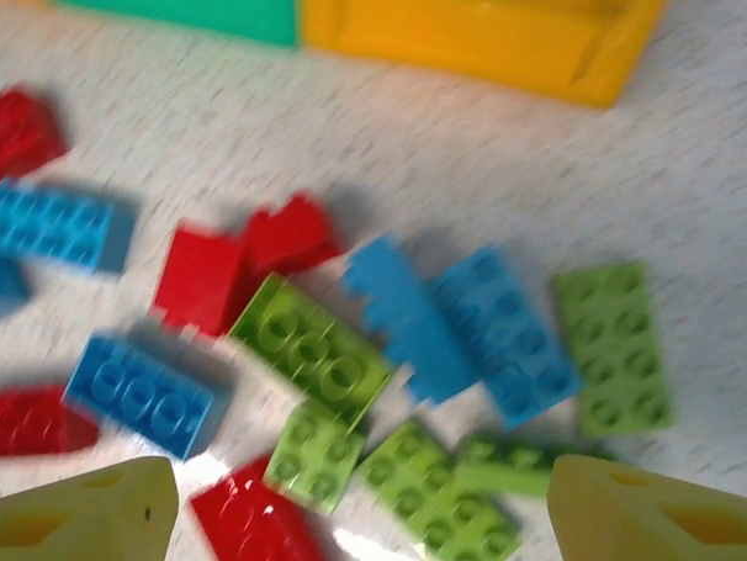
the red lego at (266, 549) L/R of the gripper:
left
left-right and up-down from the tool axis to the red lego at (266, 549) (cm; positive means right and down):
(-3.6, 10.0)
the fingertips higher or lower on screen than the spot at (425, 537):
higher
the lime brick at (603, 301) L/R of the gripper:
right
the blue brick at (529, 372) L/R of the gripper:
right
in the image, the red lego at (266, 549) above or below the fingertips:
below
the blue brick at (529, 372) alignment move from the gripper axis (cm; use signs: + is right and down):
(6.3, 3.0)
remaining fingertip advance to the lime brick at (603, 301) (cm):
9.6
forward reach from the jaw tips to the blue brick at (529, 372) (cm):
8.0
